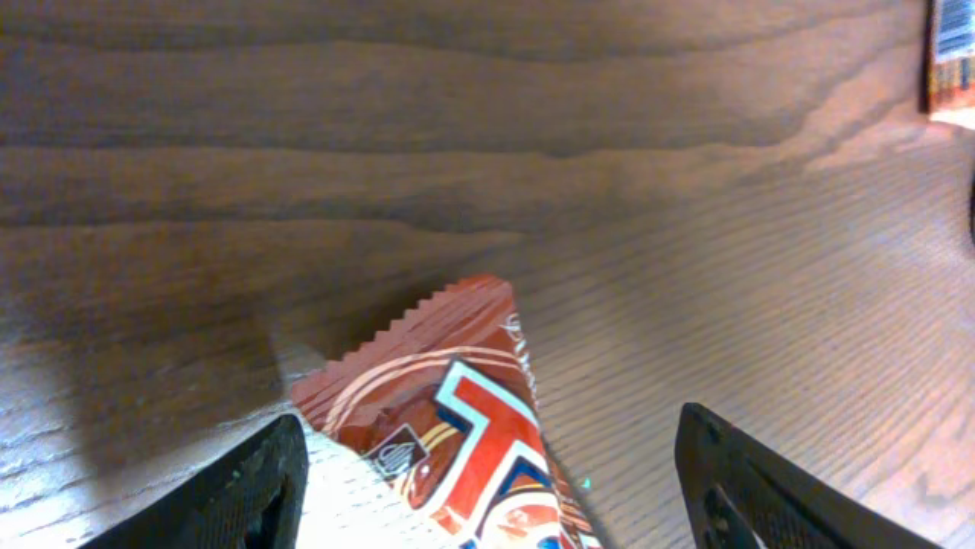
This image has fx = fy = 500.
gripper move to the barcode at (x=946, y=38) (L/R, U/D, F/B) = 22.4 centimetres right / 7.5 centimetres up / 19.5 centimetres forward
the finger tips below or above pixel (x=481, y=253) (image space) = below
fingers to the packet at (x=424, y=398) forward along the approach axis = 0.7 centimetres
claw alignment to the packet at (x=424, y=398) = 1.2 centimetres left / 0.7 centimetres up
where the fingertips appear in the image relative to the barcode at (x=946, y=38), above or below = below
